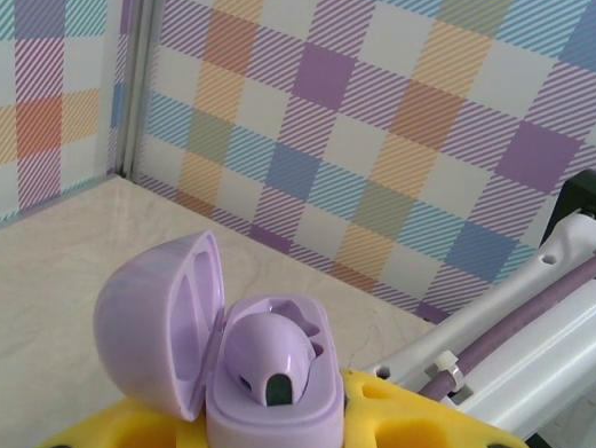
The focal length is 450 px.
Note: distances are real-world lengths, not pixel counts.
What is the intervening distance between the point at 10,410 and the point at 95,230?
0.330m

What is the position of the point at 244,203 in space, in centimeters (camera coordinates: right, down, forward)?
(-10.6, -4.0, 88.4)

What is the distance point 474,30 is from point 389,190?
0.271 m

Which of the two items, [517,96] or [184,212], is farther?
[184,212]

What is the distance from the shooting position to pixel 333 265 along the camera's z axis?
2.859 feet

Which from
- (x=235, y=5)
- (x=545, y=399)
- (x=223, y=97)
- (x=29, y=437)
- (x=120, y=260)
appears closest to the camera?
(x=545, y=399)

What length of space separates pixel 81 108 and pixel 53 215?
0.194m

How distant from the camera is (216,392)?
2.37 inches

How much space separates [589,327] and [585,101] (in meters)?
0.590

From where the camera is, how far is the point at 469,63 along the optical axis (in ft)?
2.202

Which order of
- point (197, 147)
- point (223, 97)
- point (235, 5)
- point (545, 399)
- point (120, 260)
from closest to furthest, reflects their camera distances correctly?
point (545, 399), point (120, 260), point (235, 5), point (223, 97), point (197, 147)

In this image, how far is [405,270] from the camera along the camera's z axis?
0.828 meters

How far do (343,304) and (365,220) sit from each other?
166 millimetres

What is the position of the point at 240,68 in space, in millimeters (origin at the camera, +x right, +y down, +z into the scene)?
(-100, -272, 782)

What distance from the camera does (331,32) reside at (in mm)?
713

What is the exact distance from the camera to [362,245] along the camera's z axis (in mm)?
837

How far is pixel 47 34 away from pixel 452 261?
2.402 feet

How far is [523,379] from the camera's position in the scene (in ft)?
0.541

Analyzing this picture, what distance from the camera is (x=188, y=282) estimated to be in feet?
0.240

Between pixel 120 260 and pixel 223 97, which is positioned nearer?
pixel 120 260

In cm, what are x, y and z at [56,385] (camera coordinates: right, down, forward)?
(-25.5, 17.1, 45.8)

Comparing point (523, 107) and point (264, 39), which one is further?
point (264, 39)

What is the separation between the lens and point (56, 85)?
0.676m
